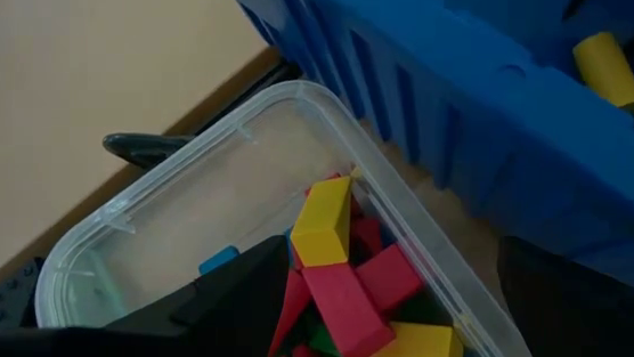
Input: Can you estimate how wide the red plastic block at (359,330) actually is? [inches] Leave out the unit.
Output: 1
